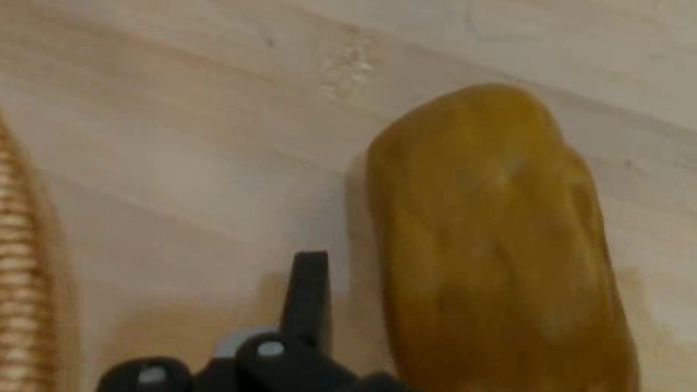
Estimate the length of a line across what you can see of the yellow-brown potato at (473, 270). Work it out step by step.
Physical size ≈ 5.2 cm
Endpoints: (381, 293), (605, 238)
Size in the image = sqrt((605 - 381)^2 + (293 - 238)^2) = 231 px
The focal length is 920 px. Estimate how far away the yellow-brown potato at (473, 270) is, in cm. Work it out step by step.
Distance from the camera = focal length * physical size / size in the image = 920 * 5.2 / 231 = 20.7 cm
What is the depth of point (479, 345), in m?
0.200
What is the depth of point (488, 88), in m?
0.226
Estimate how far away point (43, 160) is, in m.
0.266
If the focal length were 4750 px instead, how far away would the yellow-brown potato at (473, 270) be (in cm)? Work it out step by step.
Distance from the camera = focal length * physical size / size in the image = 4750 * 5.2 / 231 = 106.9 cm
